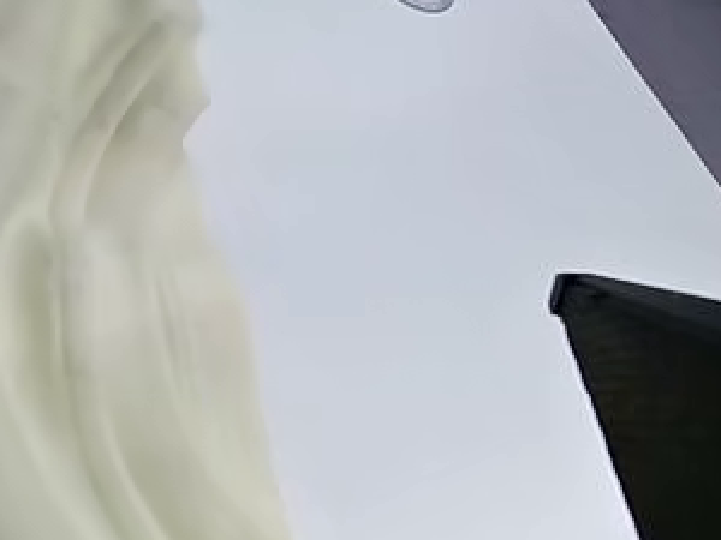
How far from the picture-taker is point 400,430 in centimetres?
20.2

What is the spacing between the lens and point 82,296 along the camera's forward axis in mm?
152

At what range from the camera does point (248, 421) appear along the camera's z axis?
17.0 centimetres

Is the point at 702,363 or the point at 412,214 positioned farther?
the point at 412,214

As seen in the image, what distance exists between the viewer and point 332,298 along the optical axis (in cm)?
20.9

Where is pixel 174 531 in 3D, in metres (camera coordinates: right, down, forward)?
(-0.037, 0.053, 0.144)

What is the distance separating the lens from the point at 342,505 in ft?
0.581

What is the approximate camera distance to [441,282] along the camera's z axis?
0.243 m

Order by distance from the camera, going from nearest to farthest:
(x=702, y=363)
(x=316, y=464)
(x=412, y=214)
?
1. (x=702, y=363)
2. (x=316, y=464)
3. (x=412, y=214)

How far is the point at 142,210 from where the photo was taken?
0.175m

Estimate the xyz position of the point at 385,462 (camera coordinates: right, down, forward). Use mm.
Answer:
(6, 49, 194)

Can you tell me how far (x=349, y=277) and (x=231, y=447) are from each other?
70mm

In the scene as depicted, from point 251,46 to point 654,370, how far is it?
0.180 metres

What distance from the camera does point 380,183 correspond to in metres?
0.246

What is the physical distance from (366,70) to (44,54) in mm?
128

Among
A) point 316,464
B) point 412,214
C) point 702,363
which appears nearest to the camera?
point 702,363

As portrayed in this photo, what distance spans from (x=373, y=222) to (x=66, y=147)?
0.103 meters

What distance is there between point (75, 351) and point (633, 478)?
0.104 meters

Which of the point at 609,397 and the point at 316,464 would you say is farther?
the point at 316,464

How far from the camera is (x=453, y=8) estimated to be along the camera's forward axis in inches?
13.07

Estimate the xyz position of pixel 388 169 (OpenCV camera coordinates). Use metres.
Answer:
(0.009, -0.034, 0.252)

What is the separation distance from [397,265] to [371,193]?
2.6 centimetres

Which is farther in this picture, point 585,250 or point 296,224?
point 585,250
